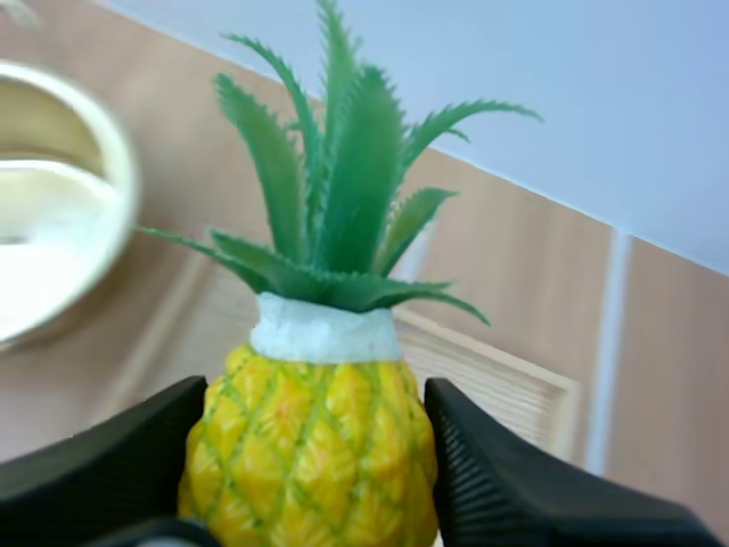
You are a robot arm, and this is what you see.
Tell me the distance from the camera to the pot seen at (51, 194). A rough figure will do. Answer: 25 centimetres
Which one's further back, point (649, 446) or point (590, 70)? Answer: point (649, 446)
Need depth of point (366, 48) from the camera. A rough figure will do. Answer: 30 centimetres
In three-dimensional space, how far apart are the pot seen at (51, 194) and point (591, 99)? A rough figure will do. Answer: 33 centimetres
